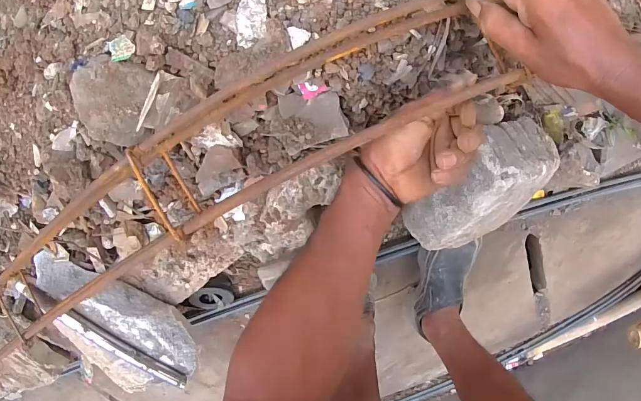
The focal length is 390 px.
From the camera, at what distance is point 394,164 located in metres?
0.332

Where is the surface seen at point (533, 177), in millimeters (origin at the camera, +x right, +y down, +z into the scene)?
(239, -31, 392)

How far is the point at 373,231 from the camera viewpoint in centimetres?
33.8

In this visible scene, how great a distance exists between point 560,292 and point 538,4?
2.551ft

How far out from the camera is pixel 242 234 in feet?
1.640

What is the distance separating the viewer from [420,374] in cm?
88.0

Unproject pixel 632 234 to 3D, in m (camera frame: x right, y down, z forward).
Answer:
(0.696, 0.060, 0.661)

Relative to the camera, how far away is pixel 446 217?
0.430 m

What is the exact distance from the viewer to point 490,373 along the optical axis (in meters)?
0.486

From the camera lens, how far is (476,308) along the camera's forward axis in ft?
2.528

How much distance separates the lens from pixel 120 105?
336 mm

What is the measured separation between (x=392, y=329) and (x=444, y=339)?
7.40 inches

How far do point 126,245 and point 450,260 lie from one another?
493 mm

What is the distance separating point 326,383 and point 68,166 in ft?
1.199

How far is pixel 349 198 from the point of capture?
0.339m

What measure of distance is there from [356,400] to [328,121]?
13.79 inches

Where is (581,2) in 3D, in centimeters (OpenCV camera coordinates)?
(16.1, -13.8, 18.7)
